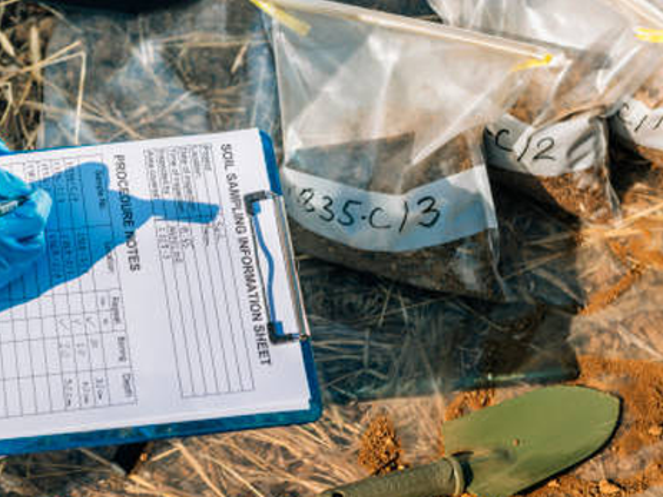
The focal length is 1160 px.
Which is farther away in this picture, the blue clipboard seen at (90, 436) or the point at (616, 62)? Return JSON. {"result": "point at (616, 62)"}
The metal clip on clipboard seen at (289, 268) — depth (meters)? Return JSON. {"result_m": 0.760}
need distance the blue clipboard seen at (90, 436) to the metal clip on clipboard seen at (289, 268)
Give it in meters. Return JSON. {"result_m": 0.168}
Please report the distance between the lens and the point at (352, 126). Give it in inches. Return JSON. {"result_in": 36.2}
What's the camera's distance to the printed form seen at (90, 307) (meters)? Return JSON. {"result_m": 0.753}
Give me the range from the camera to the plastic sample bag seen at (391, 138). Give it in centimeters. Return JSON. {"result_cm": 90.9}
